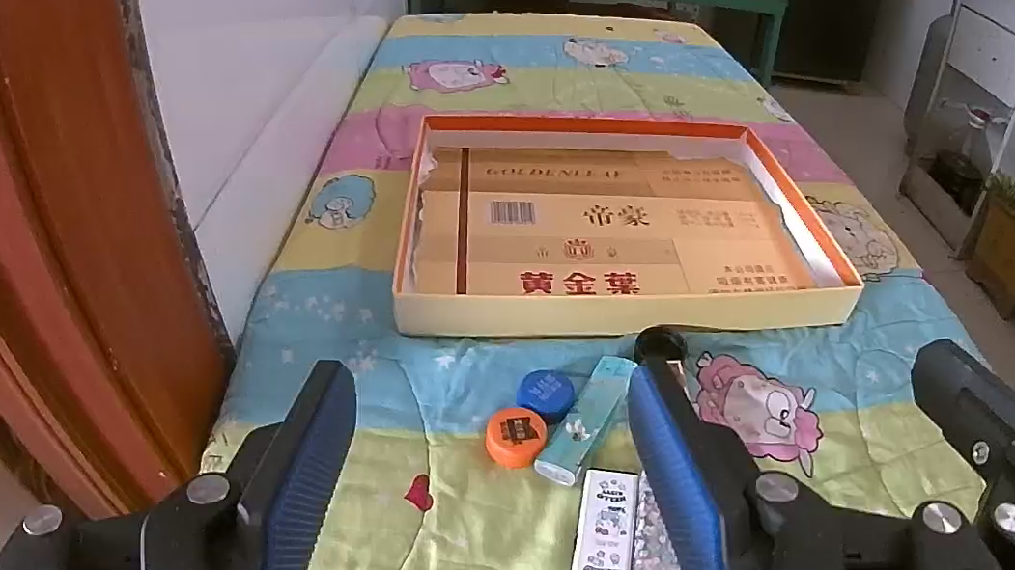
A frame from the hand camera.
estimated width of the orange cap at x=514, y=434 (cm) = 3.0
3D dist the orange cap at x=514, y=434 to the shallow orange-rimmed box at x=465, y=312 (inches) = 3.1
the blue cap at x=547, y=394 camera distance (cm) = 29.5
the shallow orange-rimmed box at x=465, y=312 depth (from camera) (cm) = 32.5
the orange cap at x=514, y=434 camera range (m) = 0.274
